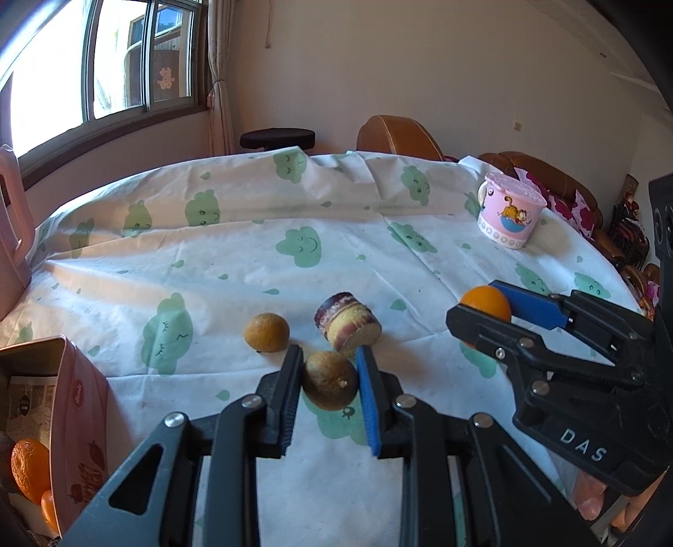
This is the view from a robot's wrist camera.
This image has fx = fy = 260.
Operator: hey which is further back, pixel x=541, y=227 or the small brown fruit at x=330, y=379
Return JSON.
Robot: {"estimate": "pixel x=541, y=227"}
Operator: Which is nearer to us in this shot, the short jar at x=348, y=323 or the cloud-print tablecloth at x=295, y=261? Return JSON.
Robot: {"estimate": "short jar"}
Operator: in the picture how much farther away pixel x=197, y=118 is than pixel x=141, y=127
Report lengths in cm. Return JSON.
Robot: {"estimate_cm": 52.1}
